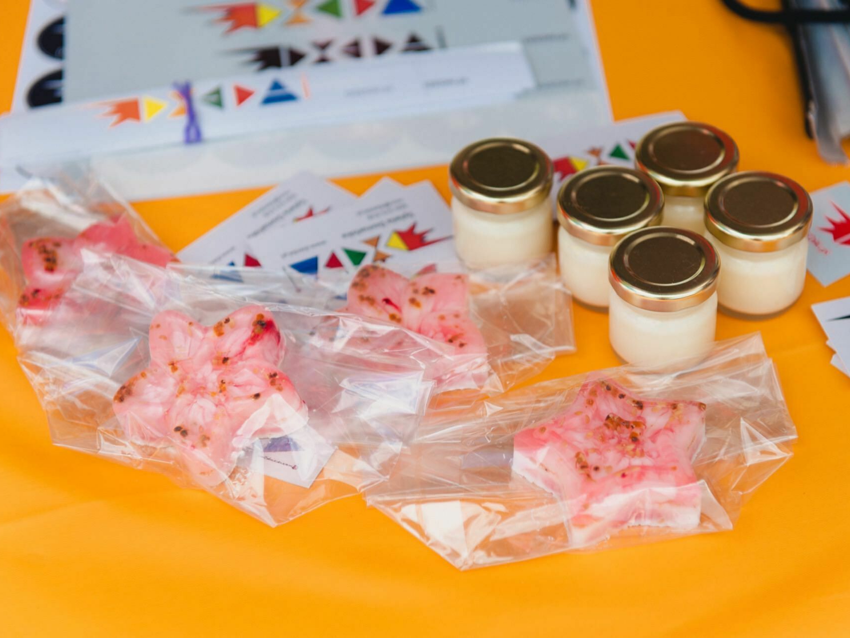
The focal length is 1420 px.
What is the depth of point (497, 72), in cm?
71.8
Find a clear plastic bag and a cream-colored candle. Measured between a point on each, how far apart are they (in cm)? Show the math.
Clear plastic bag: at (225, 386), depth ≈ 53.7 cm
Cream-colored candle: at (759, 241), depth ≈ 55.9 cm
Offset in the image plane ≈ 21.4 cm
Depth offset = 55.9 - 53.7 = 2.2 cm
Distance = √(offset in the image plane² + depth offset²) = √(21.4² + 2.2²) = 21.5 cm
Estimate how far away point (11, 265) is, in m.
0.62
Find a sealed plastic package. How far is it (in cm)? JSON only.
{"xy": [594, 458], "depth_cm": 52.2}
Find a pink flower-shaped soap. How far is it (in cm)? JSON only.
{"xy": [210, 390], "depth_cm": 53.9}
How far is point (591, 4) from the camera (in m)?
0.76
